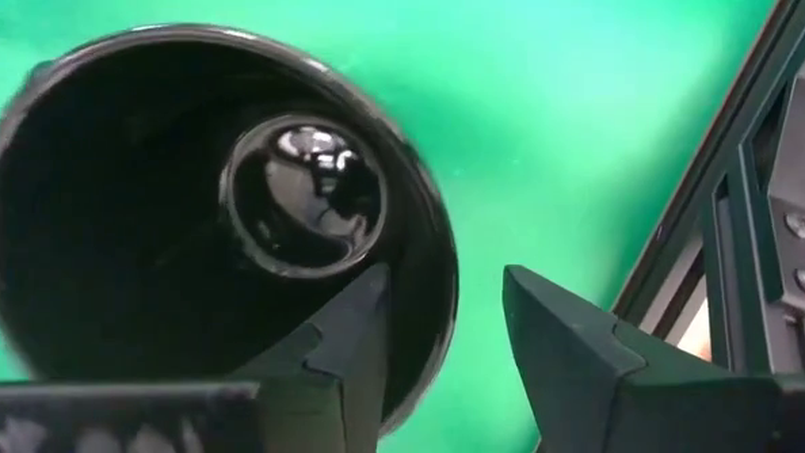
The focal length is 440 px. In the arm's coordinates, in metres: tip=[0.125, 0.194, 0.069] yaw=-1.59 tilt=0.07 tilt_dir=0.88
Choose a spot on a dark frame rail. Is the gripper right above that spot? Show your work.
Dark frame rail: at (744, 195)
Going straight down, the gripper lands at: (452, 192)
Offset right in the image ≈ 0.100 m
Offset up in the image ≈ 0.009 m
Image right, in the arm's axes = (cos(yaw), sin(yaw)) = (cos(-1.59), sin(-1.59)) = (-0.019, -1.000)
Image up, in the arm's axes = (-sin(yaw), cos(yaw)) = (1.000, -0.019)
Move = offset right × image right + offset up × image up = 0.100 × (-0.019, -1.000) + 0.009 × (1.000, -0.019) = (0.007, -0.100) m
New position = tip + move = (0.125, 0.194) + (0.007, -0.100) = (0.132, 0.094) m
Length of the move = √(0.007² + (-0.100)²) = 0.100 m
Lined up (within 0.02 m)? 0.100 ≥ 0.02, so no
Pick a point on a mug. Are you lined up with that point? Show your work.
Mug: at (190, 223)
Going straight down, the gripper lands at: (452, 192)
Offset right in the image ≈ -0.094 m
Offset up in the image ≈ -0.002 m
Image right, in the arm's axes = (cos(yaw), sin(yaw)) = (cos(-1.59), sin(-1.59)) = (-0.019, -1.000)
Image up, in the arm's axes = (-sin(yaw), cos(yaw)) = (1.000, -0.019)
Move = offset right × image right + offset up × image up = -0.094 × (-0.019, -1.000) + (-0.002) × (1.000, -0.019) = (0.000, 0.094) m
New position = tip + move = (0.125, 0.194) + (0.000, 0.094) = (0.125, 0.288) m
Length of the move = √(0.000² + 0.094²) = 0.094 m
Lined up (within 0.02 m)? 0.094 ≥ 0.02, so no
